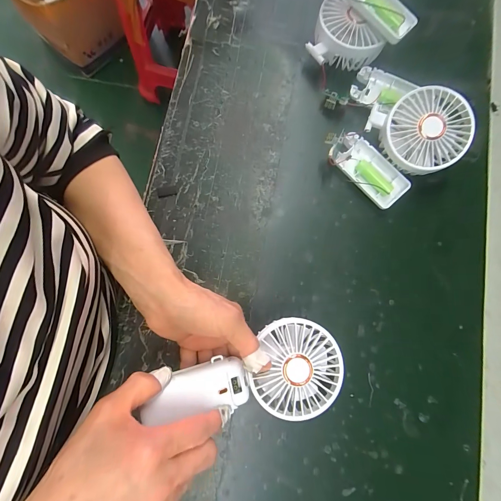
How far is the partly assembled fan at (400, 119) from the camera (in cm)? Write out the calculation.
Opposite edges: (360, 68), (460, 158)
Physical size: about 15.3 cm
Size in pixels = sqrt((460 - 360)^2 + (158 - 68)^2) = 135 px
Focal length: about 290 px
Depth = focal length * physical size / size in pixels = 290 * 15.3 / 135 = 32.9 cm
